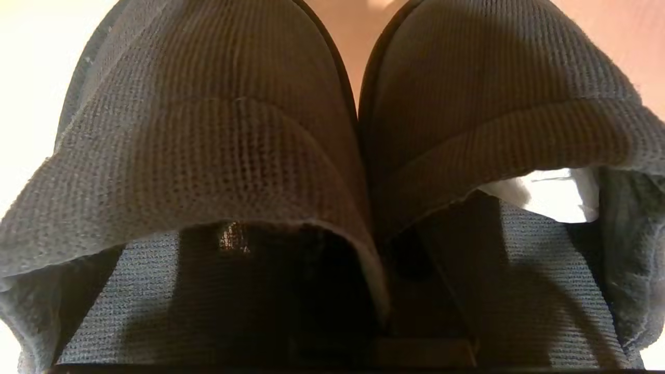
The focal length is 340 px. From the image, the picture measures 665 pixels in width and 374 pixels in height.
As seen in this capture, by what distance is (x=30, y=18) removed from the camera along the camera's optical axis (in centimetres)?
23.9

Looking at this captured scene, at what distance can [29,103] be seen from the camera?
255 mm

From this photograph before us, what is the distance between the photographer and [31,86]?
25.2cm

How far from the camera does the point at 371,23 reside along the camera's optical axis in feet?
0.796

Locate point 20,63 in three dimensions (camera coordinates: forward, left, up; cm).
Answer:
(24.7, 23.2, 9.2)

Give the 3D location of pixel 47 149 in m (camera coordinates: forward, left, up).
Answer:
(0.265, 0.228, 0.031)

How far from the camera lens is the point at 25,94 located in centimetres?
25.3

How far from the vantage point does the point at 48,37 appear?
0.243 m

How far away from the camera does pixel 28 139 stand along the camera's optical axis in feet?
0.863

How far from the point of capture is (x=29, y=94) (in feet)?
0.831

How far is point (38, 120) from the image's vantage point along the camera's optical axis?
0.849 ft

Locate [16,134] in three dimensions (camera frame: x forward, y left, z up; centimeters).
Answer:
(26.2, 24.9, 4.1)
